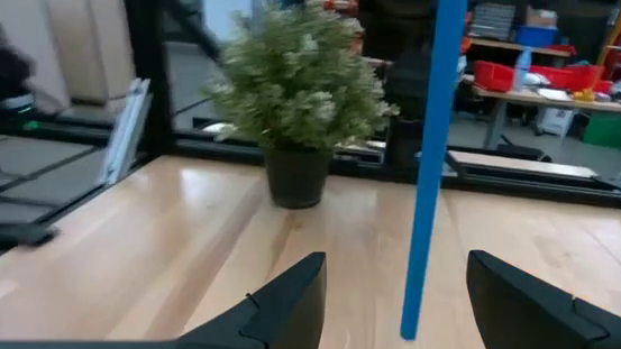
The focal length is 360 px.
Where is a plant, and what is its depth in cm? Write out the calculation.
Pixel: (298, 93)
Edges: (224, 75), (377, 79)
Size in pixels = sqrt((377 - 224)**2 + (79 - 75)**2) = 153 px
Physical size ~ 15.2 cm
Distance from the camera = focal length * physical size / size in pixels = 360 * 15.2 / 153 = 35.8 cm
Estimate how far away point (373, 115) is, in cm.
37.3
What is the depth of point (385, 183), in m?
0.534
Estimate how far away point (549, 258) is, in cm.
40.1
